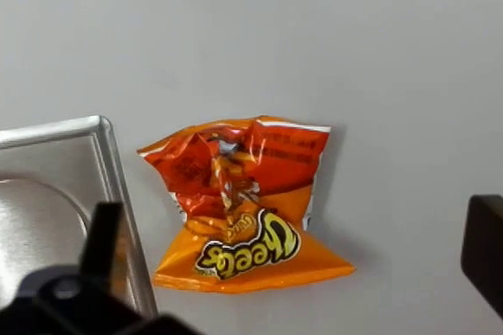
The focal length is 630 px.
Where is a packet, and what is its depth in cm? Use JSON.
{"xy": [234, 165], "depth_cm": 38.8}
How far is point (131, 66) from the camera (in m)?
0.395
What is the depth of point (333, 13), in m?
0.371
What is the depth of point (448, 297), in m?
0.428
